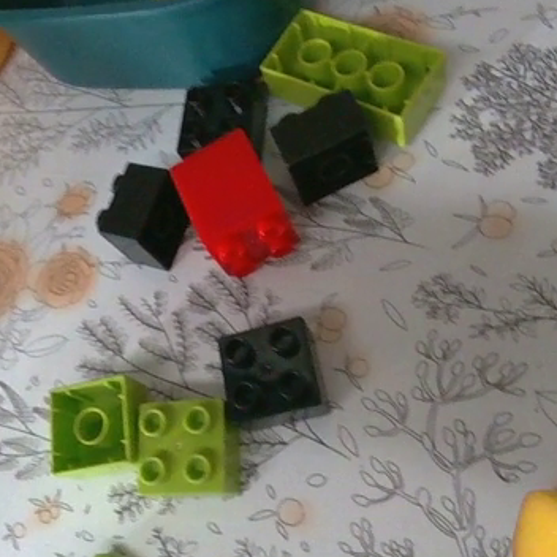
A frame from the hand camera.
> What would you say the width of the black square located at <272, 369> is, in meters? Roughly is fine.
Probably around 0.03 meters.
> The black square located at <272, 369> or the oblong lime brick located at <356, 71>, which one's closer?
It looks like the black square is nearer.
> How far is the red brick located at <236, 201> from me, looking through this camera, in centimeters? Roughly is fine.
It's roughly 22 centimeters from the lens.
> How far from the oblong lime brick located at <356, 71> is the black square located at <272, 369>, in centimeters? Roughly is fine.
The distance is about 13 centimeters.
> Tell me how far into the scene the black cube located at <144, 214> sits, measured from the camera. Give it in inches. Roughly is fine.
The depth is 9 inches.
